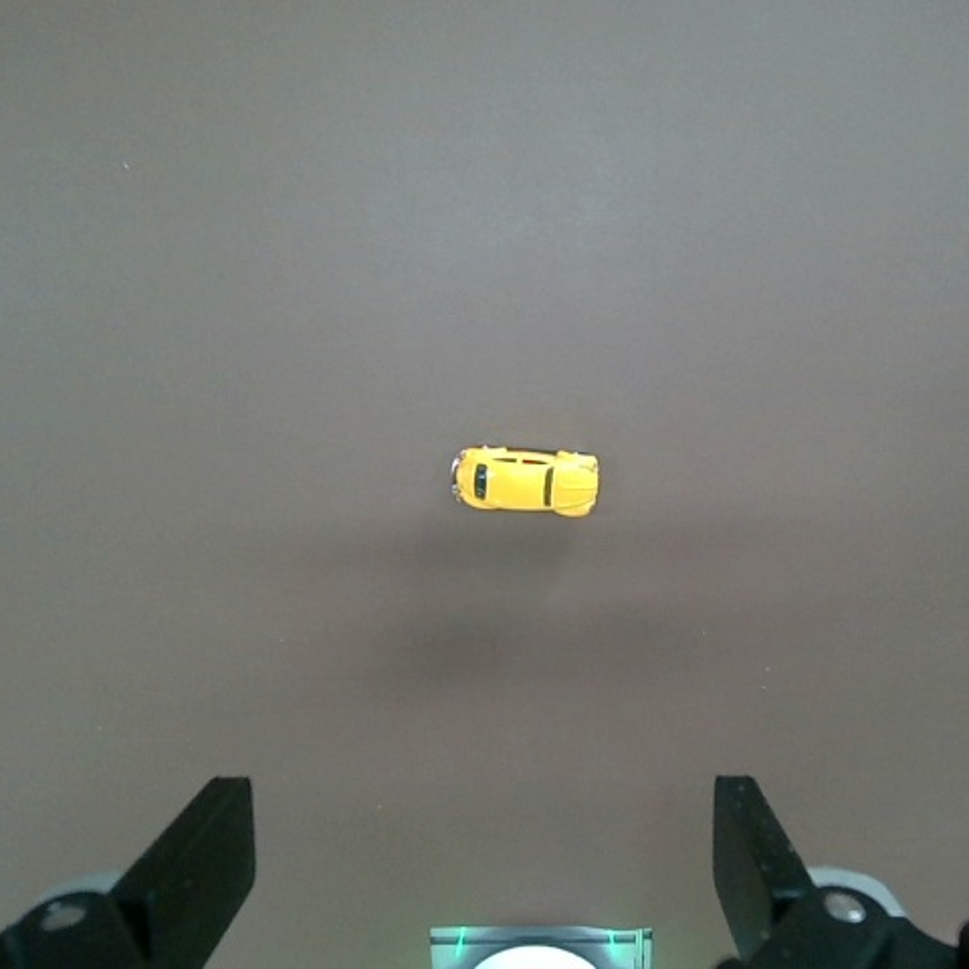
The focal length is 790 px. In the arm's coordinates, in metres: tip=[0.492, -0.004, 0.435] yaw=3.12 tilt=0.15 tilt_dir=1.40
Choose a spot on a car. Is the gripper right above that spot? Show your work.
Car: pixel (525, 481)
Going straight down, the gripper lands at: (534, 440)
Gap right in the image ≈ -0.005 m
Gap up in the image ≈ -0.024 m
Image right, in the arm's axes = (cos(yaw), sin(yaw)) = (cos(3.12), sin(3.12)) = (-1.000, 0.022)
Image up, in the arm's axes = (-sin(yaw), cos(yaw)) = (-0.022, -1.000)
Move = gap right · image right + gap up · image up = -0.005 · (-1.000, 0.022) + (-0.024) · (-0.022, -1.000) = (0.006, 0.024) m
Target = tip + move = (0.492, -0.004) + (0.006, 0.024) = (0.498, 0.020) m
Distance to move = √(0.006² + 0.024²) = 0.025 m
Lined up (within 0.02 m)? 0.025 ≥ 0.02, so no
